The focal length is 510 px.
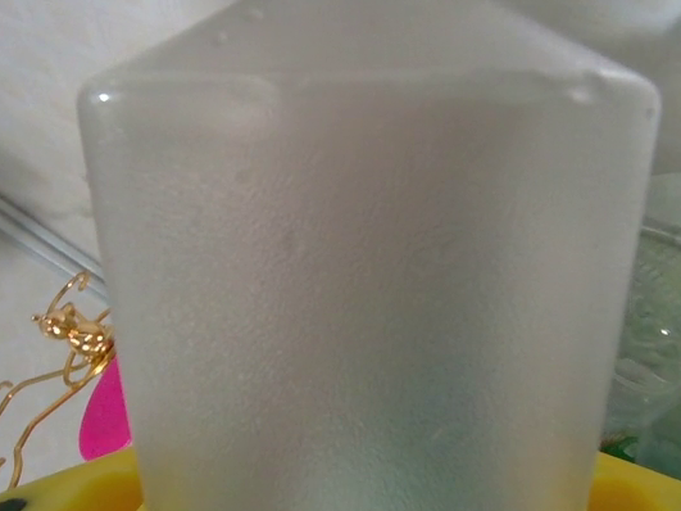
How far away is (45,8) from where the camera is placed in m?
0.303

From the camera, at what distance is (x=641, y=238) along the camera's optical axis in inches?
6.96

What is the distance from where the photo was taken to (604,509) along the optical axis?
0.069 m

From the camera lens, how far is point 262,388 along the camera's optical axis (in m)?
0.054

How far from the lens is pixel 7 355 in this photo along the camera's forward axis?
63.0 cm

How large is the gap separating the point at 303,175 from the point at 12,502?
0.182ft

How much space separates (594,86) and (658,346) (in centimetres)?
19.6

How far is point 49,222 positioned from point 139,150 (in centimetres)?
66.8

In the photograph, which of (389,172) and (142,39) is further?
(142,39)

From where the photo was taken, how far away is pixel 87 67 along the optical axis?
1.104 ft

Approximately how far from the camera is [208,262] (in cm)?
5.2

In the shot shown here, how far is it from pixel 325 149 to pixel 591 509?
0.062 metres

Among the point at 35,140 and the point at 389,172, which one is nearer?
the point at 389,172

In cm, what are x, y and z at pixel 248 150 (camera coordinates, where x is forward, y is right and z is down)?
(4.9, -0.9, -1.0)

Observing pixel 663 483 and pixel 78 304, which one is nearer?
pixel 663 483

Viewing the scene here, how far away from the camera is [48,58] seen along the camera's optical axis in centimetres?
34.4

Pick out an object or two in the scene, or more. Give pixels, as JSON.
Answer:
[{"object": "frosted clear plastic bottle", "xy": [363, 303]}]

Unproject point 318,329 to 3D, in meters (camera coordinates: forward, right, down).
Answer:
(0.052, -0.002, 0.008)
